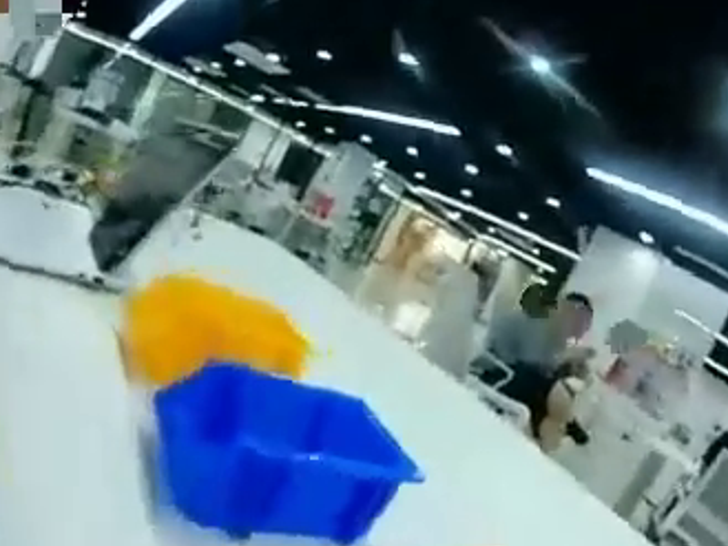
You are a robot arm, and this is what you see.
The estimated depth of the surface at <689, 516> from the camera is 1.66 m.
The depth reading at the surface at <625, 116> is 2.78 m.
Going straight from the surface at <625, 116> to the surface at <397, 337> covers 2.70 m.
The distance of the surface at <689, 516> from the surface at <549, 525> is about 1.97 m.
